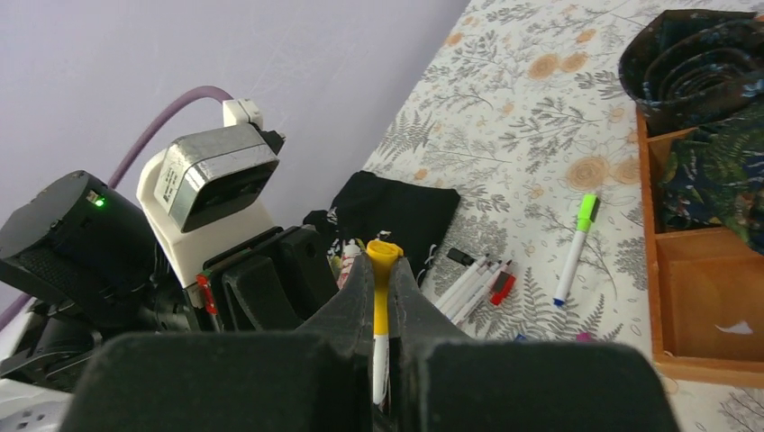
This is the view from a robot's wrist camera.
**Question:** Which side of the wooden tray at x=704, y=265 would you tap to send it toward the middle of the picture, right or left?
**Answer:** right

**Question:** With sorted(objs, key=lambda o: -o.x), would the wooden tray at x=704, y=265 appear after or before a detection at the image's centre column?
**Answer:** before

